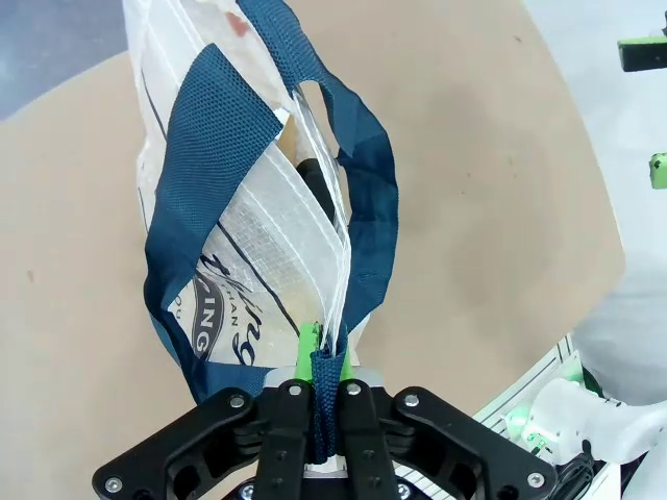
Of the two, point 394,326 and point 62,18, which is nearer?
point 394,326

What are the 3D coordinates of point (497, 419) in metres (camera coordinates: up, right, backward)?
(-0.305, 0.306, -0.612)

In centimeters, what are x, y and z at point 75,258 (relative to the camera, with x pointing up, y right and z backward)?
(-0.4, -27.2, -33.5)

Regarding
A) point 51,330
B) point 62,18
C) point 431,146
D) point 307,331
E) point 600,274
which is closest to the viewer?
point 307,331

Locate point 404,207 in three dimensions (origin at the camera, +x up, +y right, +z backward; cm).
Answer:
(5.5, 8.3, -43.0)

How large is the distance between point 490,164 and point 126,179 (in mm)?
441

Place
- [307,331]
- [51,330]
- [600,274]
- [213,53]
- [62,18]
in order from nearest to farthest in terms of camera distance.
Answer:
[213,53] < [307,331] < [51,330] < [600,274] < [62,18]

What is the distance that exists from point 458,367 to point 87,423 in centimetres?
45.4

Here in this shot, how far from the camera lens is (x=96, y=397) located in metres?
0.337

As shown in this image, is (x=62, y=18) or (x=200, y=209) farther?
(x=62, y=18)

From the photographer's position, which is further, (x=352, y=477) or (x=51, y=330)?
(x=51, y=330)

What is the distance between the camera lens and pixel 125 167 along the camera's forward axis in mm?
349

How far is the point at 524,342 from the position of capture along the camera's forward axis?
47.7cm

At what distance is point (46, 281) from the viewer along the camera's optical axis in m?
0.325

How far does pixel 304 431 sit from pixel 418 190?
380mm

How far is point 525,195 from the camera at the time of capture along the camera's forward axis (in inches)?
18.83

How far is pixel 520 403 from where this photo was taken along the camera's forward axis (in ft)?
2.040

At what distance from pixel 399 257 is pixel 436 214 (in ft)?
0.235

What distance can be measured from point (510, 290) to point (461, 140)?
209mm

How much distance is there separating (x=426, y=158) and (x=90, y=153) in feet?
1.271

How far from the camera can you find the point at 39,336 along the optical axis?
0.320 metres

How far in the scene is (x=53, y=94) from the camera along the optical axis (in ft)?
1.053

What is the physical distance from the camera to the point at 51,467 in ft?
1.029
